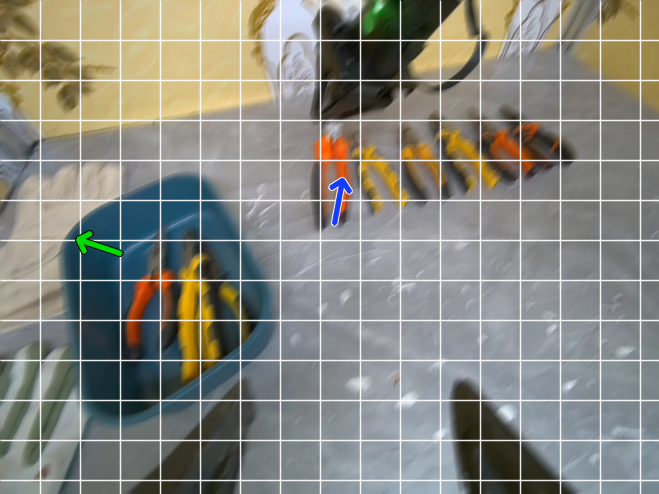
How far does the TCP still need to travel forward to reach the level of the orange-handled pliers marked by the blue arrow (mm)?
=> Around 279 millimetres to go.
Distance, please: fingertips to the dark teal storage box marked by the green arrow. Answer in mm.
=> It measures 375 millimetres.
